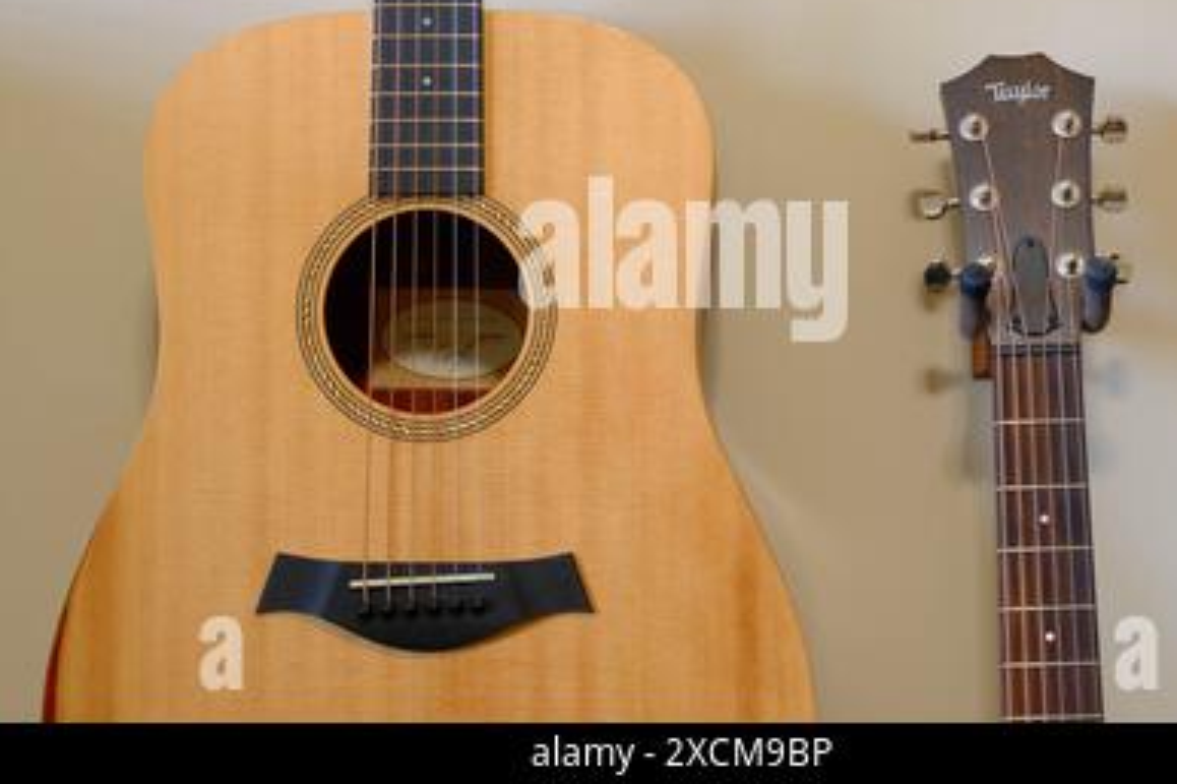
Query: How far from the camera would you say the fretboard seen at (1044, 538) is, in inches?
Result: about 46.8 in
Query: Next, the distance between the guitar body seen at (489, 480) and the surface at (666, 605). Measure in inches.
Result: about 4.1 in
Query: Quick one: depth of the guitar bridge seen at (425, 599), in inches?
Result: about 44.2 in
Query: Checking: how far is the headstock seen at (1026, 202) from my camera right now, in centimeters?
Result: about 122.2 cm
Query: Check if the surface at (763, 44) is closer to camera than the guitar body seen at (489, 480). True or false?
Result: false
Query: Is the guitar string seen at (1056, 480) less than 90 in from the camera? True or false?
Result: true
